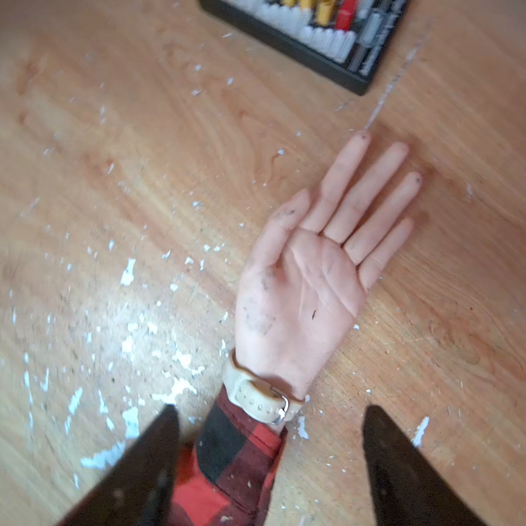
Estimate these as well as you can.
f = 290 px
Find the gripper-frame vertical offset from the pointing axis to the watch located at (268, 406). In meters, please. The up/down move of the end effector in its own frame that lines it up with the watch located at (268, 406) is 0.066 meters down.
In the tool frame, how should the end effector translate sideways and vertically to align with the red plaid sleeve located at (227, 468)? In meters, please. Move 0.028 meters to the left and 0.099 meters down.
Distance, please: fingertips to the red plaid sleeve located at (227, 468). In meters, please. I estimate 0.112 meters.
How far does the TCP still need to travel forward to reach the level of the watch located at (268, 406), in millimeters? Approximately 58 millimeters.
